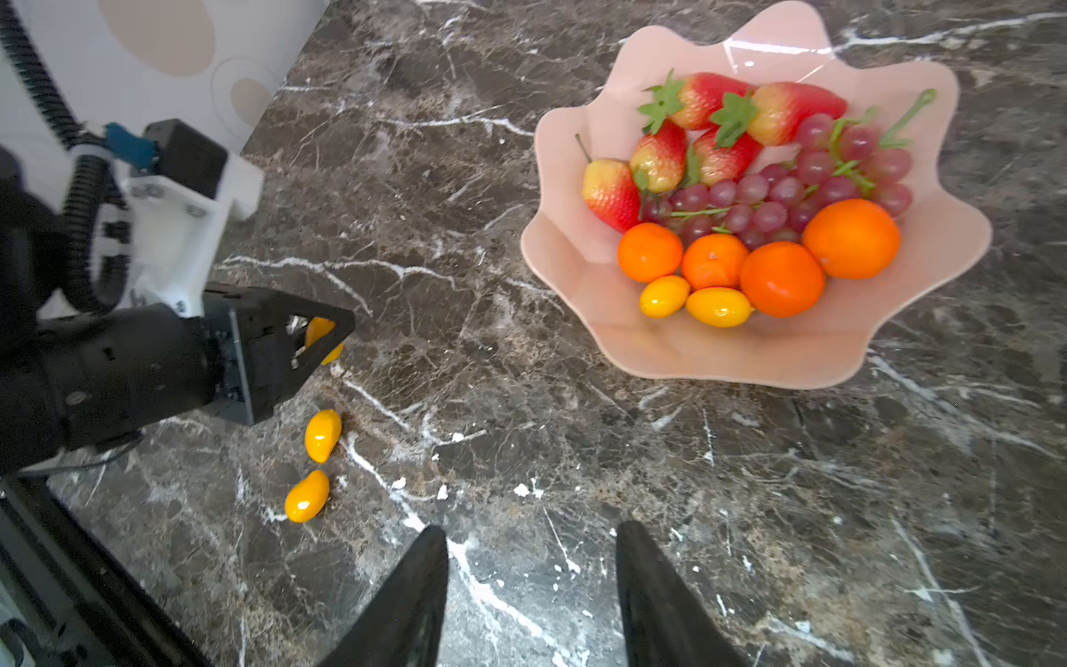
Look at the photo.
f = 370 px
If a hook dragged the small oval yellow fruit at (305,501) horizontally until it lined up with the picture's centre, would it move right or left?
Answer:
Right.
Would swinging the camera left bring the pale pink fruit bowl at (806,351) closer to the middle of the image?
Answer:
No.
